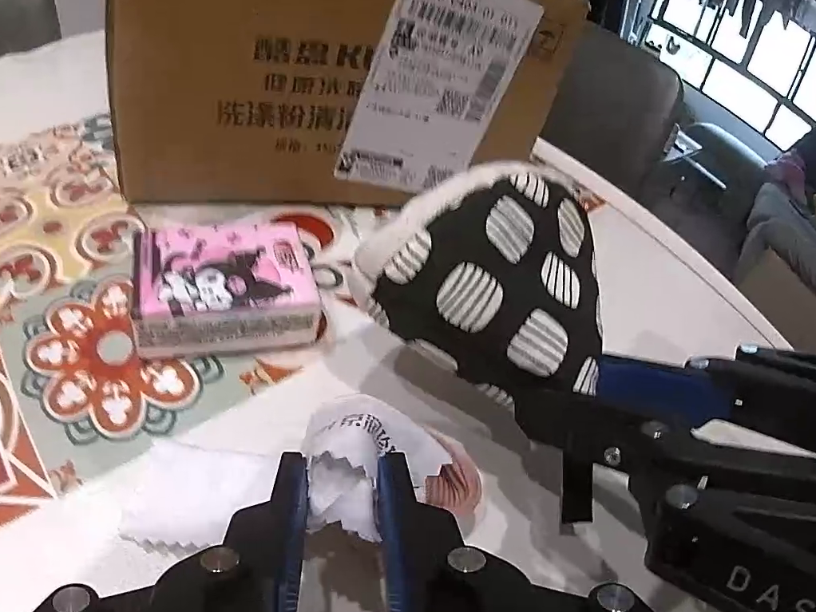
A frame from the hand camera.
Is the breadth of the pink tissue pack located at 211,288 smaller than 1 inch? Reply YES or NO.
NO
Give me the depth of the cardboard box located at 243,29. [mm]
approximately 180 millimeters
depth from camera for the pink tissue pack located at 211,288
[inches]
approximately 6.8 inches
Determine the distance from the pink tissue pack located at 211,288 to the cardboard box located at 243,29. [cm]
approximately 11.7 centimeters
